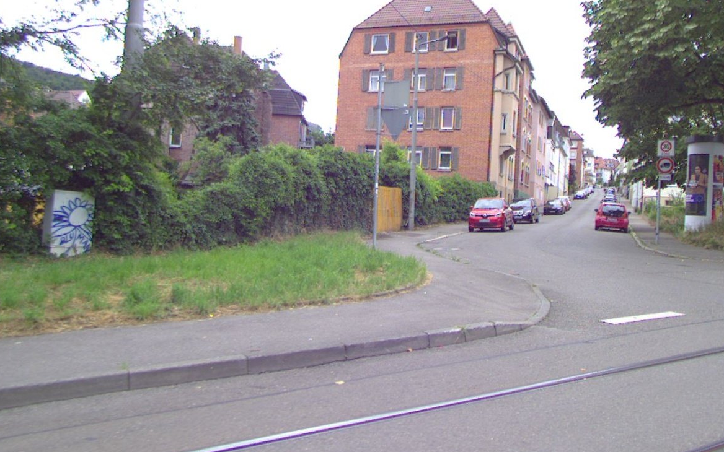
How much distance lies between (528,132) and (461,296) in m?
64.1

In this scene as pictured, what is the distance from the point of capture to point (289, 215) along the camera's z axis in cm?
1706

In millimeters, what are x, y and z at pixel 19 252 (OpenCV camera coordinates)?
(-6079, 447, 10797)

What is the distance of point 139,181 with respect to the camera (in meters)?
11.9

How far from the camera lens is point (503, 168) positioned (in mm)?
50346

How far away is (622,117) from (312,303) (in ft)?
72.5

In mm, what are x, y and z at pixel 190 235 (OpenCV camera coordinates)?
(-3802, 196, 13498)

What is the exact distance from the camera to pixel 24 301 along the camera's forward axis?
22.7 feet

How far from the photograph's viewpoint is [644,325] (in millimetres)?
7492

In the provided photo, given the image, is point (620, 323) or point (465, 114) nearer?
point (620, 323)

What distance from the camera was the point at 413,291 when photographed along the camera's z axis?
8.83 meters

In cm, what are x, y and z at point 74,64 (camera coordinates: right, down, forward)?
(-682, -368, 1421)

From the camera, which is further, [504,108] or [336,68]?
[336,68]

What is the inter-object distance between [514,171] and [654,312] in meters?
50.3

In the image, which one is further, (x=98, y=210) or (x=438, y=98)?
(x=438, y=98)

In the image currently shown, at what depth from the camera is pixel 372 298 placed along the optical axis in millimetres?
8265

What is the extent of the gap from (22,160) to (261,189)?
5.59 metres

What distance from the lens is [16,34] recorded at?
1311cm

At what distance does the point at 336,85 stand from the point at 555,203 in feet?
79.1

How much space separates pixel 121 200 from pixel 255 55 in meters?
3.86

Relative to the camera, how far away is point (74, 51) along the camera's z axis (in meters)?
14.0

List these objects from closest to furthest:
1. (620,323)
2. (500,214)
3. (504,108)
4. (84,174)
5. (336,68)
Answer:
(620,323) → (84,174) → (500,214) → (504,108) → (336,68)

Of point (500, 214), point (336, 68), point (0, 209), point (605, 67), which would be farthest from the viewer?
point (336, 68)
